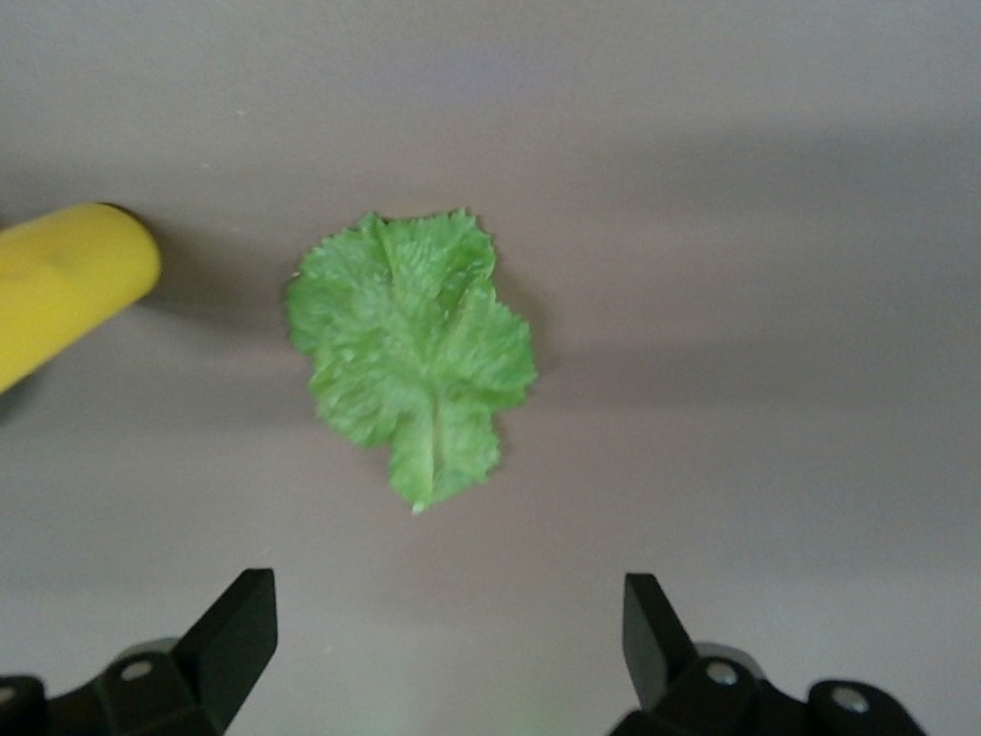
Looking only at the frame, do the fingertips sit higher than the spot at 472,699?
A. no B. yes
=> B
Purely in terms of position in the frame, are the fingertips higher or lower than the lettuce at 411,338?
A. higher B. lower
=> B
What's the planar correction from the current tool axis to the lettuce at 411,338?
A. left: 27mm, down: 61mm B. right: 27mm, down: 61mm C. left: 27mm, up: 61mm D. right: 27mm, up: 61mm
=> C
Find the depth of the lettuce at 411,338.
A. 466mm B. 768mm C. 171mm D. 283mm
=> D
